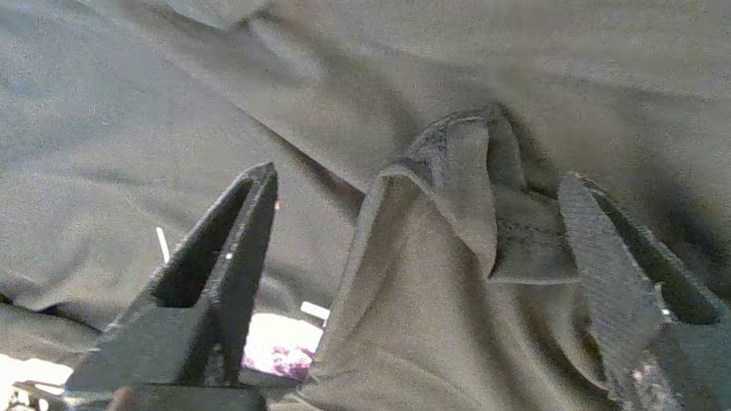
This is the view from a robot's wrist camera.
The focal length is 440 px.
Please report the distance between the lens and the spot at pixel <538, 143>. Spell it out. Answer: fourteen centimetres
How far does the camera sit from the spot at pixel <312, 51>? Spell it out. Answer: sixteen centimetres
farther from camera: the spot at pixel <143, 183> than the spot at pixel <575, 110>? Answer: yes
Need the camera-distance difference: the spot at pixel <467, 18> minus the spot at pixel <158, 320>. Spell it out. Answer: six centimetres
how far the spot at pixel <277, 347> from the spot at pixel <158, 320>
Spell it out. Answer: eighteen centimetres
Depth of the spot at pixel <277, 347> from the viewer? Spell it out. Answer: twenty-five centimetres
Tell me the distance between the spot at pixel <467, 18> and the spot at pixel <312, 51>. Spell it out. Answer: six centimetres
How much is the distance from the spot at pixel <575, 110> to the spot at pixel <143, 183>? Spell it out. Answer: twenty-two centimetres
